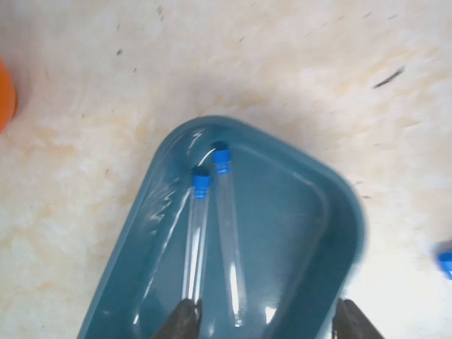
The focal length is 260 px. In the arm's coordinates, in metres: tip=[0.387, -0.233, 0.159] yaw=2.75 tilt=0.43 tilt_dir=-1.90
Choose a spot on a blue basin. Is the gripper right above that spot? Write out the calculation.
Blue basin: pixel (300, 236)
Going straight down, the gripper lands at: (263, 214)
Error right in the image ≈ 0.033 m
Error up in the image ≈ -0.020 m
Image right, in the arm's axes = (cos(yaw), sin(yaw)) = (cos(2.75), sin(2.75)) = (-0.924, 0.382)
Image up, in the arm's axes = (-sin(yaw), cos(yaw)) = (-0.382, -0.924)
Move = error right × image right + error up × image up = 0.033 × (-0.924, 0.382) + (-0.020) × (-0.382, -0.924) = (-0.023, 0.031) m
New position = tip + move = (0.387, -0.233) + (-0.023, 0.031) = (0.364, -0.202) m
Distance to move = √((-0.023)² + 0.031²) = 0.039 m
Lined up (within 0.02 m)? 0.039 ≥ 0.02, so no
